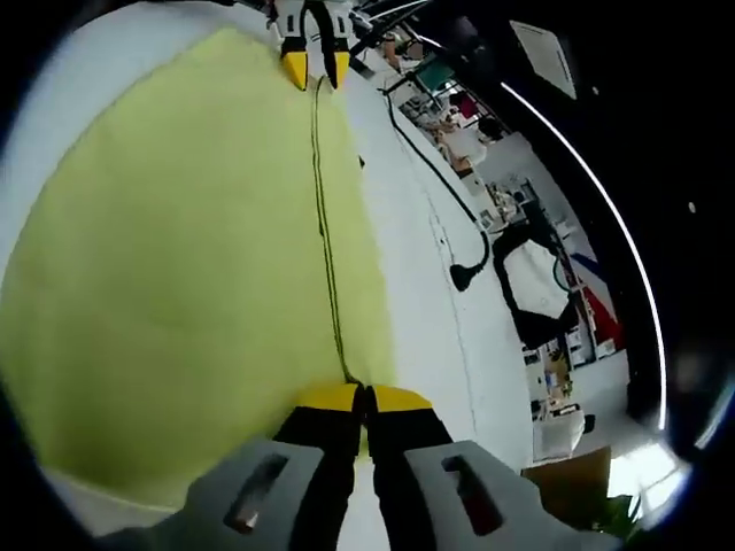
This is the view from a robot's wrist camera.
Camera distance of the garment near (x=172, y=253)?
approximately 0.071 m
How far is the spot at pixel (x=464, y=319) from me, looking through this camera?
approximately 0.288 m
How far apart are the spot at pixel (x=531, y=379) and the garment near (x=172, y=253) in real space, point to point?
approximately 2.757 m
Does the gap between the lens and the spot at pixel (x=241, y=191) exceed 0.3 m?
nope
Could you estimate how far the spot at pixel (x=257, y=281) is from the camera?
approximately 0.099 m
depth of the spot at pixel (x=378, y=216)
approximately 0.214 m
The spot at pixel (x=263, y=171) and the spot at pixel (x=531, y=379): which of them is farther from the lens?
the spot at pixel (x=531, y=379)
